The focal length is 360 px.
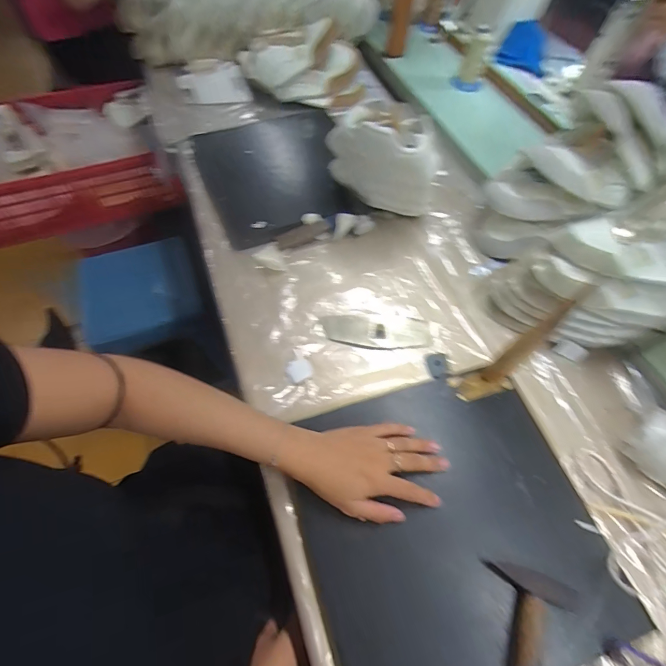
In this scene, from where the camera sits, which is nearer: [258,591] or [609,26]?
[258,591]

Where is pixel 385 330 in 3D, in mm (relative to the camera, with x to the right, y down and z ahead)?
(77, -4, 520)

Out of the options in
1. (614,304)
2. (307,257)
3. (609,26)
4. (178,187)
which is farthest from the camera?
(178,187)

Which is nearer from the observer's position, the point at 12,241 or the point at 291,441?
the point at 291,441

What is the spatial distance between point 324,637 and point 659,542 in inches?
14.93

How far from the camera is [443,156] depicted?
2.165ft

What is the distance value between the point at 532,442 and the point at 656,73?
1028 millimetres

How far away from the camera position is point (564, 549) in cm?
37.6

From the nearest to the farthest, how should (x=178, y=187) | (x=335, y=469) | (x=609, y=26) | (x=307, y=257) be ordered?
(x=335, y=469) → (x=307, y=257) → (x=609, y=26) → (x=178, y=187)

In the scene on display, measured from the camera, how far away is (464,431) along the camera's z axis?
1.450ft

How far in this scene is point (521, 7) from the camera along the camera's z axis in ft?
2.690

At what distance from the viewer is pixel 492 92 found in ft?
2.755

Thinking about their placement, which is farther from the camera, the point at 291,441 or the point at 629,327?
the point at 629,327

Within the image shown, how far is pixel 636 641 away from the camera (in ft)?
1.139

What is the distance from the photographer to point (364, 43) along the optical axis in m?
0.837

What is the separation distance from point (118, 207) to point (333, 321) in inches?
35.19

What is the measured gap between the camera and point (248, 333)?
1.700 feet

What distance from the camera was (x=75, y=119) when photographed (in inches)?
39.38

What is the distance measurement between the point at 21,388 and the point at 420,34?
1.166m

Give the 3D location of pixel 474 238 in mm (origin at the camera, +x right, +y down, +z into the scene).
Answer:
(243, -163, 613)

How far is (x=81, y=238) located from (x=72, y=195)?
0.174 meters

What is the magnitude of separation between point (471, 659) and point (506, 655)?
0.113 feet

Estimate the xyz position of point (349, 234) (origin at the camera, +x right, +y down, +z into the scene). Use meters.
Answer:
(0.029, -0.168, 0.609)
